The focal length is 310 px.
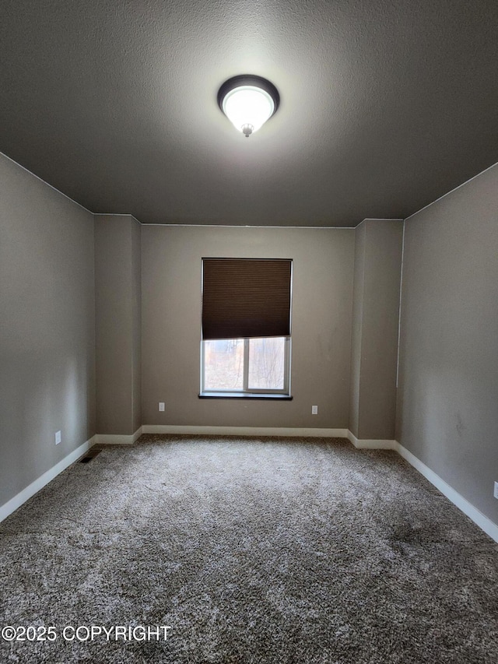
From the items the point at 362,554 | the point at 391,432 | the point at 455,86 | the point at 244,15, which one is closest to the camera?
the point at 244,15

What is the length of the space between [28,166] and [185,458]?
9.80 ft

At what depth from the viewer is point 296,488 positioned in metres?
2.78

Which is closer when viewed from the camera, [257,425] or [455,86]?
[455,86]

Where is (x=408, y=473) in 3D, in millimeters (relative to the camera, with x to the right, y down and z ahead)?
(1592, 1410, 3088)

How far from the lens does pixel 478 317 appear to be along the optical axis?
7.88 feet

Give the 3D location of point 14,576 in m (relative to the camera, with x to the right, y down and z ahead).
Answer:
(-1.35, 1.40, 1.78)

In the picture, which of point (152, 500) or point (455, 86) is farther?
point (152, 500)

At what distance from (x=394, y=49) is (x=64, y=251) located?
118 inches

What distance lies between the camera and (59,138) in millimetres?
2018

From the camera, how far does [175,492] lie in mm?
2688

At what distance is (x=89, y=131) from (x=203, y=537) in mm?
2749

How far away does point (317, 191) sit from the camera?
2818 millimetres

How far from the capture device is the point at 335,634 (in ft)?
4.87

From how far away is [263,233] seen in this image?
3.92 metres

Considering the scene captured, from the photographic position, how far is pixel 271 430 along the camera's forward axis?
4016mm

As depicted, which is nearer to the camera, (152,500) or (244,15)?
(244,15)

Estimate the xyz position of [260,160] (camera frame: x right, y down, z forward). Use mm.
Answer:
(82, -1246, 2258)

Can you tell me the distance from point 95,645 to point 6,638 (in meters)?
0.43

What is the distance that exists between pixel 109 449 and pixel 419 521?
311cm

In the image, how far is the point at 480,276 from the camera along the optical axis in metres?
2.40

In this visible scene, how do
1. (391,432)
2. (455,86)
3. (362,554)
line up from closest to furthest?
1. (455,86)
2. (362,554)
3. (391,432)

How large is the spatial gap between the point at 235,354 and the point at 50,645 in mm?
3023
